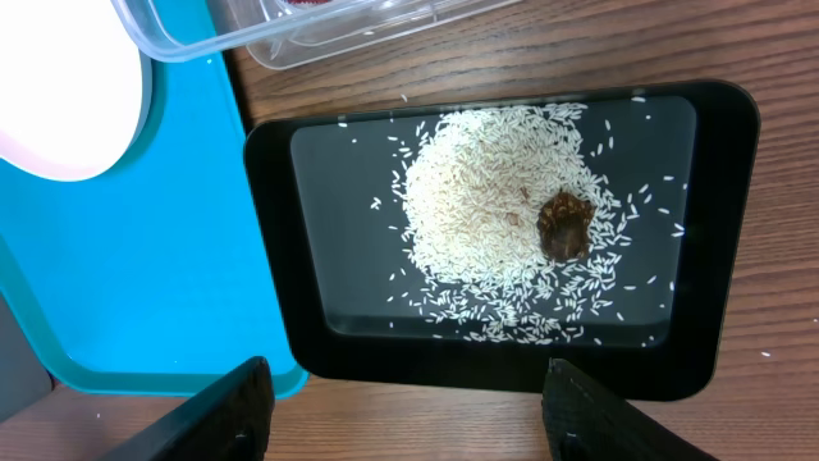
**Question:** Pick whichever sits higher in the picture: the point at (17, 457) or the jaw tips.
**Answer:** the jaw tips

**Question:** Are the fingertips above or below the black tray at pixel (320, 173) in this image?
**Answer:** below

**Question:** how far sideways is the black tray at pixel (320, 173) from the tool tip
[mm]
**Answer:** left 60 mm

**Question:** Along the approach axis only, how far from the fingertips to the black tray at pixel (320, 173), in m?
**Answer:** 0.20 m

